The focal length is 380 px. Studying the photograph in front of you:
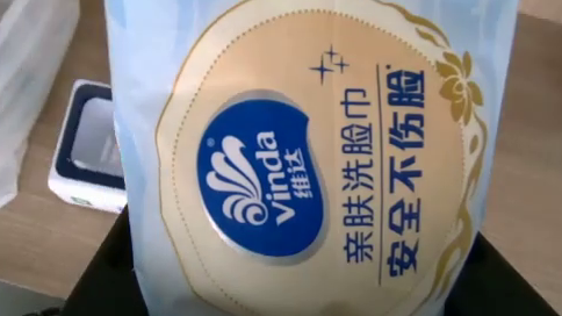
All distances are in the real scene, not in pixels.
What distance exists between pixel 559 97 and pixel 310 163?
54.3 cm

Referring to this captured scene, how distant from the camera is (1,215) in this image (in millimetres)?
354

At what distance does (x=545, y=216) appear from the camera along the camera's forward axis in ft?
1.509

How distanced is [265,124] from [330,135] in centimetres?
1.1

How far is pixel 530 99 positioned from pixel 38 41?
0.548 meters

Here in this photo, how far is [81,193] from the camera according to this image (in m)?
0.322

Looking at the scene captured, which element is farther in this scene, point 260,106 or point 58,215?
point 58,215

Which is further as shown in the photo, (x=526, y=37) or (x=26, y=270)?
(x=526, y=37)

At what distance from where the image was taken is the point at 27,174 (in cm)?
37.0

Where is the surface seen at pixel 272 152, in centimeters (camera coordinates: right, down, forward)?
(-0.2, -0.1, 6.7)

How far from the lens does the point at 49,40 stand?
354 millimetres

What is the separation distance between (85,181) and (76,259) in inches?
3.64

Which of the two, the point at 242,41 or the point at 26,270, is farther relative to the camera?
the point at 26,270

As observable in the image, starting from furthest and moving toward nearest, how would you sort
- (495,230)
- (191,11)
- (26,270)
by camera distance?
1. (495,230)
2. (26,270)
3. (191,11)

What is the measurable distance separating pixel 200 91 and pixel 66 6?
38.4 centimetres

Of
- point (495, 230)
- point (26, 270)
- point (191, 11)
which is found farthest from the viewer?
point (495, 230)

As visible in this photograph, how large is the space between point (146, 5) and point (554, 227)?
1.721 feet

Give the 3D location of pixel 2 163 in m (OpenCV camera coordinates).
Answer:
(-0.271, 0.005, 0.345)

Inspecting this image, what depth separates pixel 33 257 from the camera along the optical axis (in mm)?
349

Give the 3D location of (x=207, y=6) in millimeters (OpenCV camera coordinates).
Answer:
(-13, -26, 65)

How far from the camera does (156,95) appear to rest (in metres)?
0.068

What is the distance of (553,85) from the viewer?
49.4 centimetres

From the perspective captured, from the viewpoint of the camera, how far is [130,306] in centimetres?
7.3
